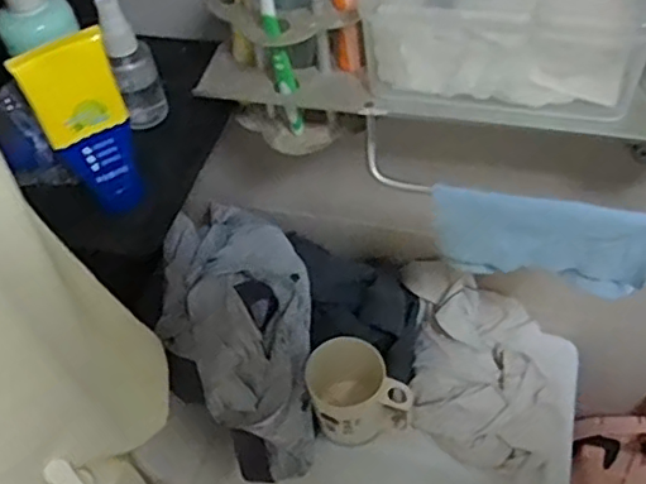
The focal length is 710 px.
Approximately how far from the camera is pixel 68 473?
538 mm

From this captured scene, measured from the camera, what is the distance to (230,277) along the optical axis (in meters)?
0.718

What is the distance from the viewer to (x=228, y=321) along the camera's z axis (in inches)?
27.64

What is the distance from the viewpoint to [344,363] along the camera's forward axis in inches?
30.19

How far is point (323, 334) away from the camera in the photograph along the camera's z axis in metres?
0.754

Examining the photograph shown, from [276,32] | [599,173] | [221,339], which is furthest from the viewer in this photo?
[221,339]

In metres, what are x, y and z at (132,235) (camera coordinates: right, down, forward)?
(-0.133, -0.004, 0.497)

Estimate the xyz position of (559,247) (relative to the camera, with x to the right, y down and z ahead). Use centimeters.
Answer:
(17.2, 0.4, 51.0)

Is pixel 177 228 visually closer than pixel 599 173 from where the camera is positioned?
No

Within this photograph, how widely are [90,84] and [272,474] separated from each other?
0.474m

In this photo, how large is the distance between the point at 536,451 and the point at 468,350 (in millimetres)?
119

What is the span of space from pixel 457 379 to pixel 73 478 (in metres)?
0.378

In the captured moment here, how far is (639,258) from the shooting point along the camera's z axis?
49.5 cm

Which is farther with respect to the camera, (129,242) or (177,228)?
(177,228)

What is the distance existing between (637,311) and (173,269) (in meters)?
0.509

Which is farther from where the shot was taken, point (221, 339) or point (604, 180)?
point (221, 339)

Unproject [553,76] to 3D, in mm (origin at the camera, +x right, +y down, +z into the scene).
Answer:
(150, -107, 460)

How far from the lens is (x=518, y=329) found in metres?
0.753

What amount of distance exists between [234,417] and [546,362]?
0.332m

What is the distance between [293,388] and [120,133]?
368 millimetres

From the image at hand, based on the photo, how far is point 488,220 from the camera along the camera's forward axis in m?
0.507

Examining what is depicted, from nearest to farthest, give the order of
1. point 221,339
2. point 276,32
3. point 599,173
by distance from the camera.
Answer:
point 276,32 → point 599,173 → point 221,339

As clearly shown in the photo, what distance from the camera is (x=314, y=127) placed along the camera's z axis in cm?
53.8
